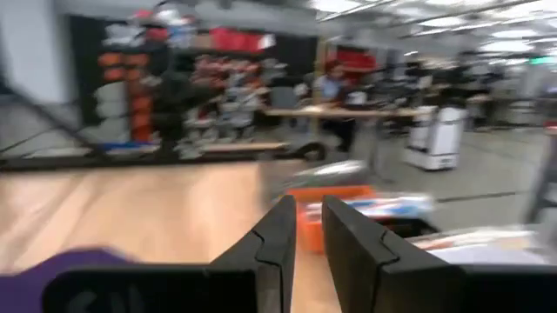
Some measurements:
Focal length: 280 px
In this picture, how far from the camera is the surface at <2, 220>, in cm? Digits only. 42.4
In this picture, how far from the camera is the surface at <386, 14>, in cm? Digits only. 424.0
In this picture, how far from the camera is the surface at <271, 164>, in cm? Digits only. 57.6
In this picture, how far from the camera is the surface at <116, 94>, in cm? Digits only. 242.9
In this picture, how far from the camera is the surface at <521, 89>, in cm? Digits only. 422.6
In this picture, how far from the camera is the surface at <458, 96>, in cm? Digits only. 337.5
